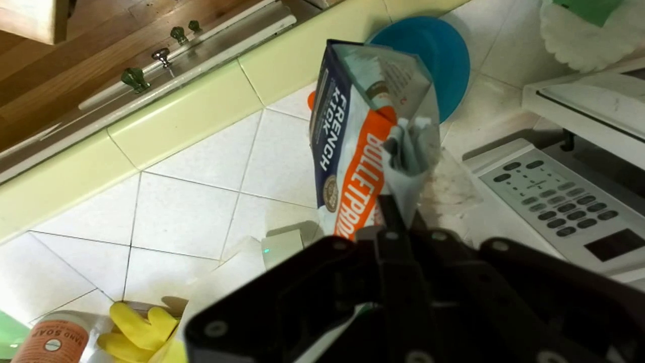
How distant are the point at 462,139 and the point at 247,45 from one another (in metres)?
0.277

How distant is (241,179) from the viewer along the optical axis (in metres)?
0.433

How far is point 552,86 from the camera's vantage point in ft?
1.220

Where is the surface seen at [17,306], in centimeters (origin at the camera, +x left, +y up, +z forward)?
(39.1, -15.7, 47.2)

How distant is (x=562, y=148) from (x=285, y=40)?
311 mm

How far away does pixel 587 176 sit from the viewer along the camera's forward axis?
1.159 feet

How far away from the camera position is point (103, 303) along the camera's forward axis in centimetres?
49.1

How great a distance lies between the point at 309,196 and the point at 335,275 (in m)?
0.344

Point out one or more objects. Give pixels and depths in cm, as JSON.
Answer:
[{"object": "yellow glove", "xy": [135, 330], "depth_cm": 47.8}, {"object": "blue bowl", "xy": [453, 71], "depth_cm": 38.0}]

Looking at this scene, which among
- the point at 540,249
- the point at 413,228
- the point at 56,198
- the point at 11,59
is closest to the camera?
the point at 413,228

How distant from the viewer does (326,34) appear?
1.200 feet

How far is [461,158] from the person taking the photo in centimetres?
46.8

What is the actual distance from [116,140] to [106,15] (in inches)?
37.19

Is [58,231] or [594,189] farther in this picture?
[58,231]

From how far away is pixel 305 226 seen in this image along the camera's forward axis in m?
0.480

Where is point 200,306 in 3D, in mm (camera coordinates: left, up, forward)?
(164, -163, 487)

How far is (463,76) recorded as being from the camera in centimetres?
36.9

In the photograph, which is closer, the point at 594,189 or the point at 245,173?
the point at 594,189
